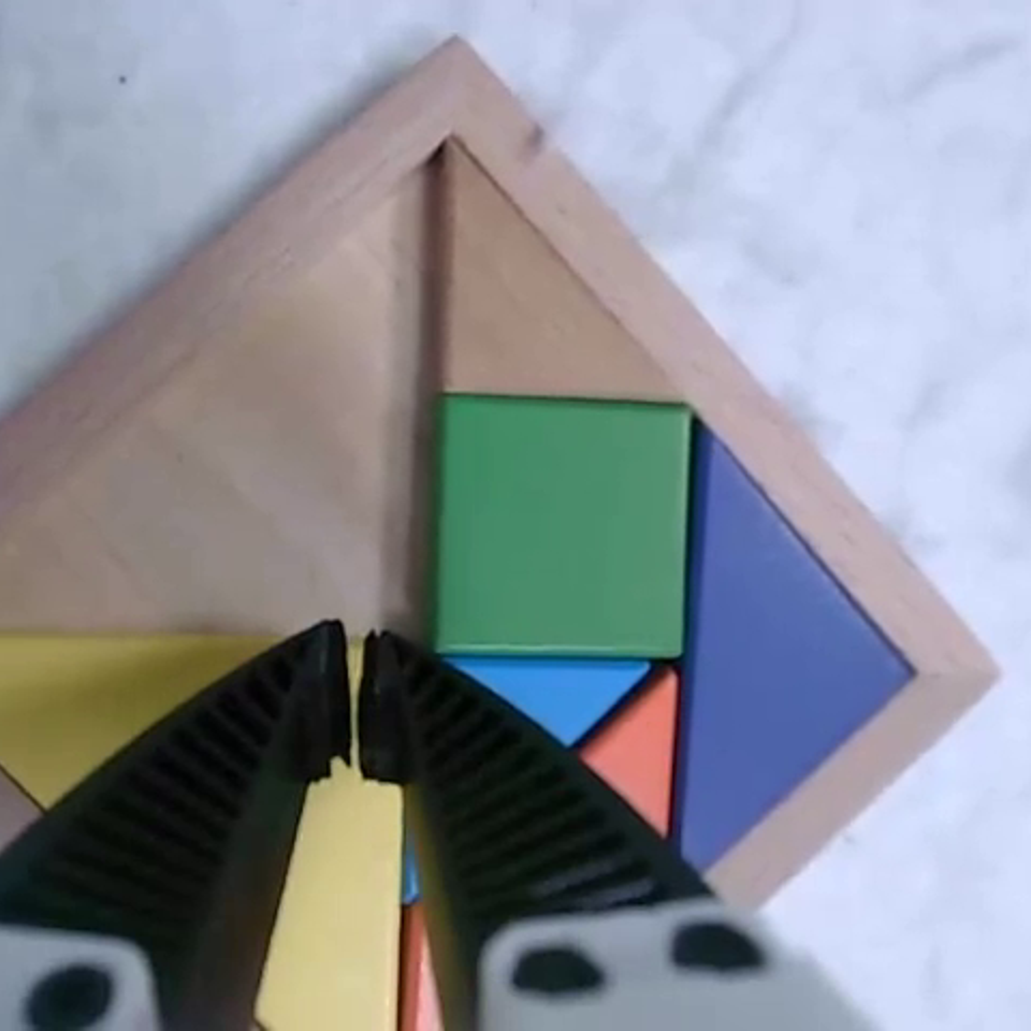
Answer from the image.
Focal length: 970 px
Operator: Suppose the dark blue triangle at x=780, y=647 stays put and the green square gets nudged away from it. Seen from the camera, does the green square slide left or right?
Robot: left
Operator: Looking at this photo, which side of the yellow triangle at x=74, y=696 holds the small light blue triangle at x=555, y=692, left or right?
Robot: right
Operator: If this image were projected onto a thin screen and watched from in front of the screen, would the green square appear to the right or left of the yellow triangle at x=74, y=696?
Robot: right
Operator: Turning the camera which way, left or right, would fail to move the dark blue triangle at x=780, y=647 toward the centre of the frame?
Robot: left
